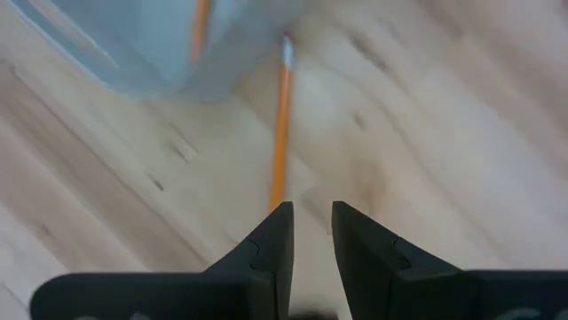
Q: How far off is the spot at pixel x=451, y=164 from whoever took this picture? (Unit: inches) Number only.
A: 7.4
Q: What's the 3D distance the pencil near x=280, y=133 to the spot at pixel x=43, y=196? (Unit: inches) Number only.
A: 6.9
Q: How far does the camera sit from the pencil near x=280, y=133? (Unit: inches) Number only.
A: 7.5
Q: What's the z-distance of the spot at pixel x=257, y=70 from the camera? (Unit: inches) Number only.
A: 7.5
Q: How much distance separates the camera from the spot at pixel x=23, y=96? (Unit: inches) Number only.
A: 7.9
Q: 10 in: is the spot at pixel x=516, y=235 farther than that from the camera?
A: no
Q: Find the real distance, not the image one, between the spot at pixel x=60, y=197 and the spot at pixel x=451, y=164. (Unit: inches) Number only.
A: 10.6
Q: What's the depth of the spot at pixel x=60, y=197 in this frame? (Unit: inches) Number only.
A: 8.0
